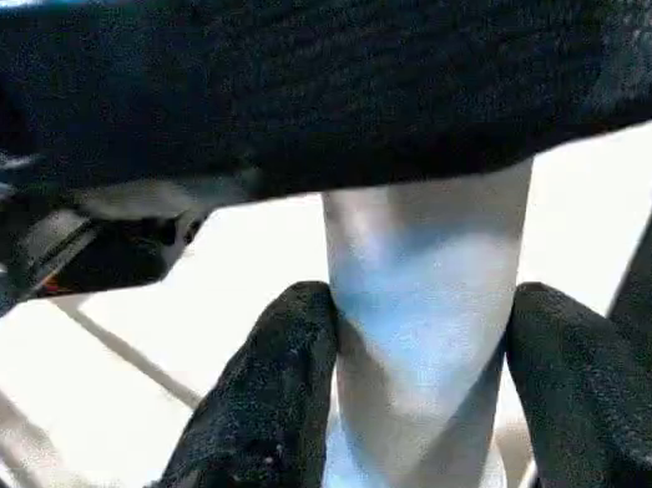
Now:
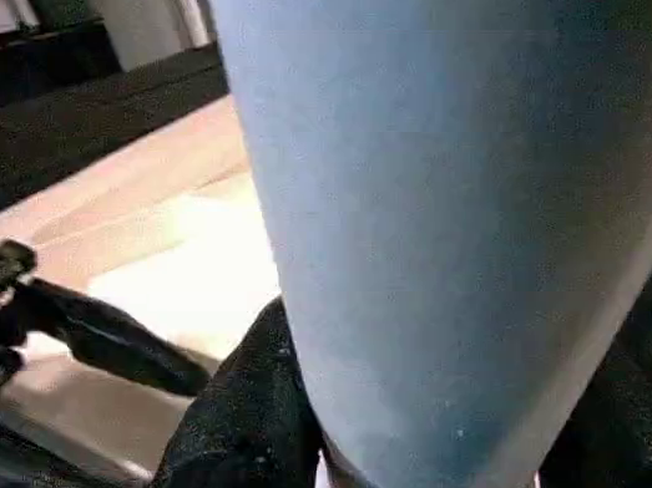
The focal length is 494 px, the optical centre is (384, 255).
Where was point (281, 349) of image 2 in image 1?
on the gripper
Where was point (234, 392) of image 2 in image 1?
on the gripper
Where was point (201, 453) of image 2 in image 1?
on the gripper
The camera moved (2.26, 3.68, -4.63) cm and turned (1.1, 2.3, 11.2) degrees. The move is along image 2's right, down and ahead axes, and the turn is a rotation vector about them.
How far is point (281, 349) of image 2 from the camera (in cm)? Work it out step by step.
Match in image 1: it moves with the camera, so can't triangulate
Depth by eye ≈ 8.5 cm
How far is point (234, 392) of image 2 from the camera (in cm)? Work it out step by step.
Match in image 1: it moves with the camera, so can't triangulate
Depth by eye ≈ 7.5 cm
